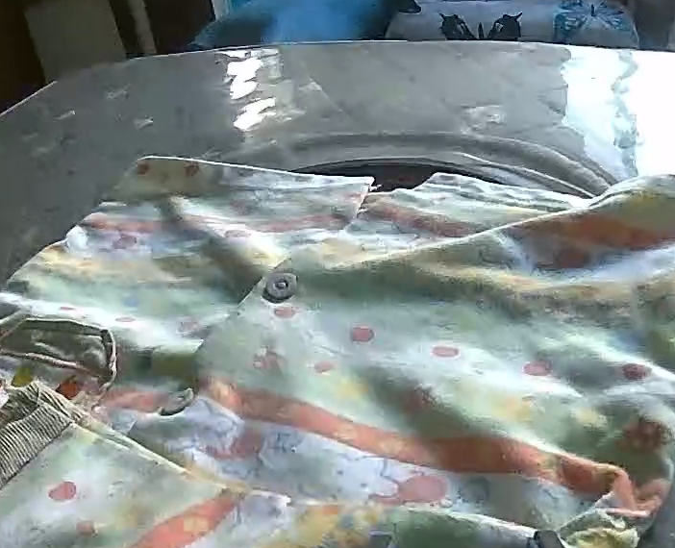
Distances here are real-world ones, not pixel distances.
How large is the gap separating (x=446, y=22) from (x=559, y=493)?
5.237 feet

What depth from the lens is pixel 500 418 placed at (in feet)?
0.664

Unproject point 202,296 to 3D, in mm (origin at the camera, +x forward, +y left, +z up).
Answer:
(313, 60, -9)

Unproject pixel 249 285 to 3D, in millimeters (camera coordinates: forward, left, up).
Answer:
(307, 38, -4)

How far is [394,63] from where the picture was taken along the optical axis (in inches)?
21.47

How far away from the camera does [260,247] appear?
32.7 centimetres

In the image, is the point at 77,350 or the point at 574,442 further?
the point at 77,350

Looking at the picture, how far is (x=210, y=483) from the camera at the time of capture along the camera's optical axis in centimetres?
20.9

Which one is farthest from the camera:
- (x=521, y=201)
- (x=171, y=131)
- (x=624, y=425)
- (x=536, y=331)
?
(x=171, y=131)

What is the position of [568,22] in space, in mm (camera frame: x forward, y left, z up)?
(1506, -500, 588)

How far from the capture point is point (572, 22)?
59.20 inches

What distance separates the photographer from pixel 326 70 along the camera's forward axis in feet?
1.849

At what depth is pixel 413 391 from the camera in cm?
22.8

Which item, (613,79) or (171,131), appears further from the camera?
(171,131)

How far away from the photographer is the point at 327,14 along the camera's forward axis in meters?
1.594

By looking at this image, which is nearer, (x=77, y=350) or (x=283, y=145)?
(x=77, y=350)

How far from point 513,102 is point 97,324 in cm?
27.9

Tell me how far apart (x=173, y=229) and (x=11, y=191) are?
22.0cm

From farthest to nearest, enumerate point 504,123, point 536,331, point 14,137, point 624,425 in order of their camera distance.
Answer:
1. point 14,137
2. point 504,123
3. point 536,331
4. point 624,425

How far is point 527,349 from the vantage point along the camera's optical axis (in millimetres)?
236

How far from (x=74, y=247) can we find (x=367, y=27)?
4.893ft

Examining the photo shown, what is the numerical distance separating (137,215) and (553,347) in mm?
255

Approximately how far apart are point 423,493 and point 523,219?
0.510 feet
